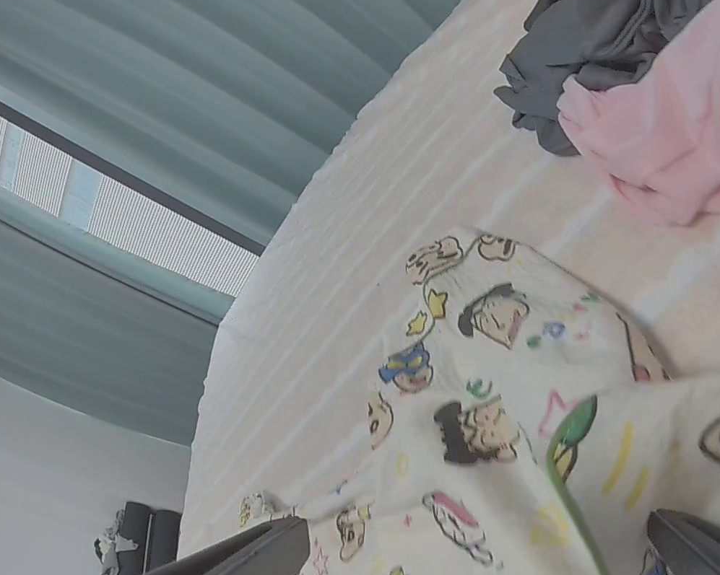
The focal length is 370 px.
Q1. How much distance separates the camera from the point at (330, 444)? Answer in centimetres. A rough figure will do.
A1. Around 33 cm.

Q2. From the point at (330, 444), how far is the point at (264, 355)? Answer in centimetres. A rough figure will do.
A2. Around 37 cm, point to point.

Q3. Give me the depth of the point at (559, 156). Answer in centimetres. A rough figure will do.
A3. Its depth is about 24 cm.

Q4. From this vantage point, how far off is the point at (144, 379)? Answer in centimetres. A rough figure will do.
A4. Close to 201 cm.

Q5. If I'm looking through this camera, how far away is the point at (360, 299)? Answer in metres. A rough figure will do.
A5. 0.41 m, roughly.

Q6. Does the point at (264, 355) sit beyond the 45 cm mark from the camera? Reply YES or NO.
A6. YES.

